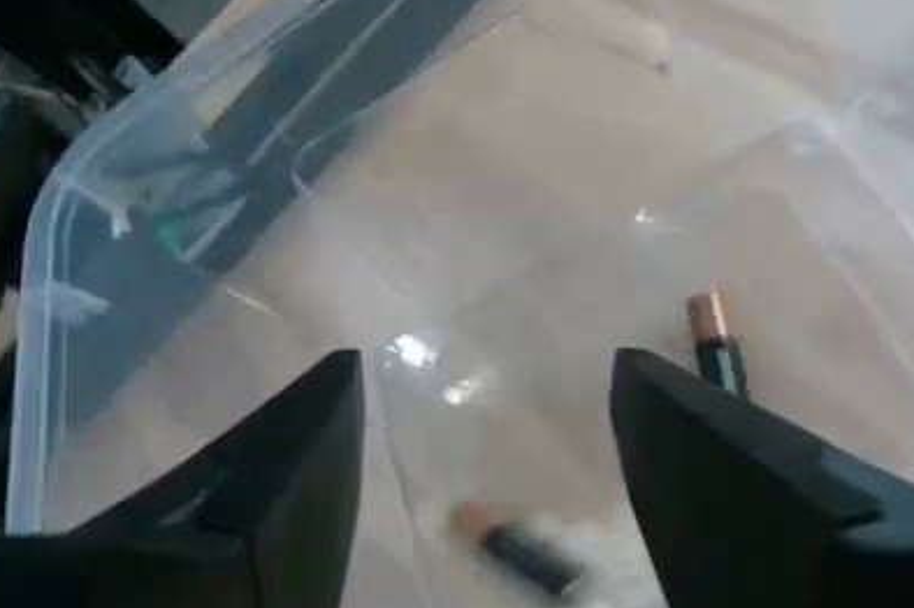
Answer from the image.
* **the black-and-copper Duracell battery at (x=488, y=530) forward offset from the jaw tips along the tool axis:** 5.0 inches.
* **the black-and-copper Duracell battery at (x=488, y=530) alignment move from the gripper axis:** Right 0.5 inches, down 5.4 inches.
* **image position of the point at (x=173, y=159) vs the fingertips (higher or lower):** Higher.
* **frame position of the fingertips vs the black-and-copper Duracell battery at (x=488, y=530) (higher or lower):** Higher.
